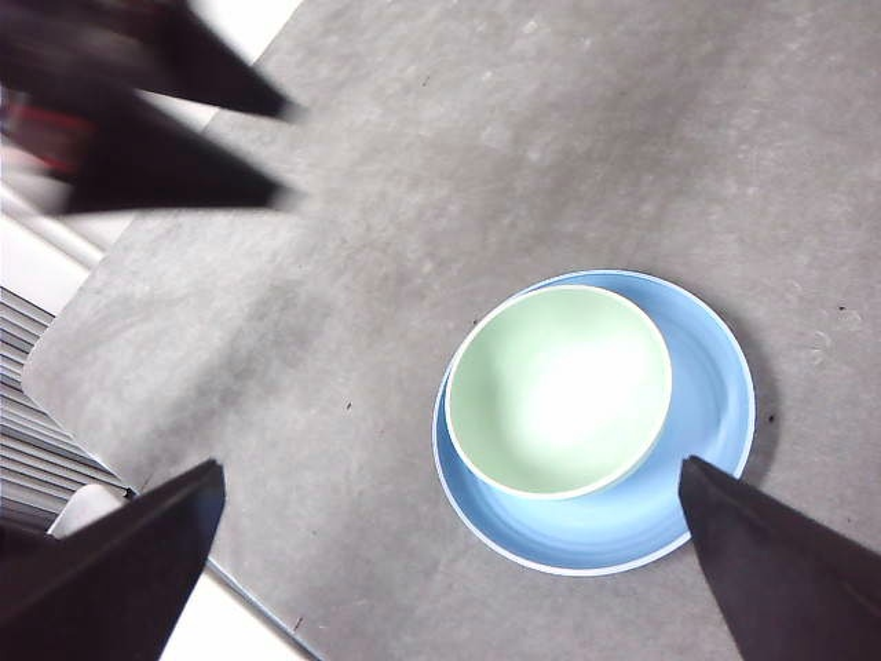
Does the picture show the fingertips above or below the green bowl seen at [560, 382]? The fingertips appear below the green bowl seen at [560, 382] in the picture.
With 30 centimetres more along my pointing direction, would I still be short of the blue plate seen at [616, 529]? No.
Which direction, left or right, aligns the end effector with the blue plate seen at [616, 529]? I'd say right.
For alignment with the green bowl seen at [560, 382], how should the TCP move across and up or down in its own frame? Move 7.4 centimetres to the right and 11.3 centimetres down.
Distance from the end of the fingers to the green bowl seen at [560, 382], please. I'd put it at 30.4 centimetres.
